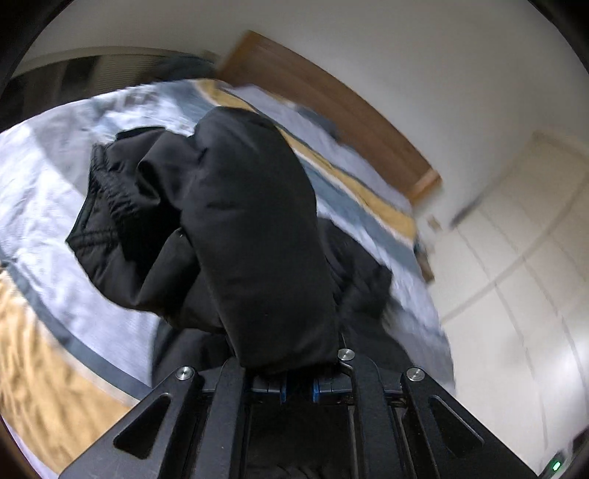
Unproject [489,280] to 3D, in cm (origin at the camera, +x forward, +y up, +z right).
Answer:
(121.0, -21.5, 138.1)

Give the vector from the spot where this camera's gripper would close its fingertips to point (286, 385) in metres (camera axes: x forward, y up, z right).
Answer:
(-0.061, -0.012, -0.004)

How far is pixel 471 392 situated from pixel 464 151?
1794 millimetres

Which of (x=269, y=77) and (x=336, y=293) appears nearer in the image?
(x=336, y=293)

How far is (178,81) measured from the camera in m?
0.720

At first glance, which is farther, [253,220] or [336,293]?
[336,293]

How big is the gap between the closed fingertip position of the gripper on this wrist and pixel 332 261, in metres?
0.342

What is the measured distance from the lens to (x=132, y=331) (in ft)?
0.701

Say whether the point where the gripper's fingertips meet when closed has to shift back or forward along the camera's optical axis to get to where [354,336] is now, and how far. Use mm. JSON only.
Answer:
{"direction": "forward", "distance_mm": 279}

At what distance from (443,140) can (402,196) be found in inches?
24.68

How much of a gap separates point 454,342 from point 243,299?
1743mm

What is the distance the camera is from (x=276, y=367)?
0.233 ft

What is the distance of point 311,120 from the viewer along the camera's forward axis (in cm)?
128.8

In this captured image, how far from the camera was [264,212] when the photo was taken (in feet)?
0.245

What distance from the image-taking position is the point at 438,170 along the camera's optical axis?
153.0 cm

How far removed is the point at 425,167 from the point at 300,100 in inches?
42.19

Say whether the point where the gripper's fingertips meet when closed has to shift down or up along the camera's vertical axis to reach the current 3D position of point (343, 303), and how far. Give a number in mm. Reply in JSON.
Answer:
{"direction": "down", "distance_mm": 75}

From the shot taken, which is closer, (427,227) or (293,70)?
(293,70)

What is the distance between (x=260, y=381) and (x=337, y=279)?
403mm

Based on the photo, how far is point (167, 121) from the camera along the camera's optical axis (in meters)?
0.543

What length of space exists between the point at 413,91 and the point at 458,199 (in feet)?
3.335

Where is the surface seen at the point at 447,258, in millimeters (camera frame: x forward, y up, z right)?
(1690, -66, 1297)

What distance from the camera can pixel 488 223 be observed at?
141.0 cm

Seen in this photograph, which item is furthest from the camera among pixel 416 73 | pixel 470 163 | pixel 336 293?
pixel 470 163

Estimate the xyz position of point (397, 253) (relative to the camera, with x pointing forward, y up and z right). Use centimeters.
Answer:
(105.7, -1.0, 48.4)

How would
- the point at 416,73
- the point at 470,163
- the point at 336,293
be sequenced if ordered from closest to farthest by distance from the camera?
the point at 336,293 → the point at 416,73 → the point at 470,163

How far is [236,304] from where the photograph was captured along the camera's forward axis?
0.068m
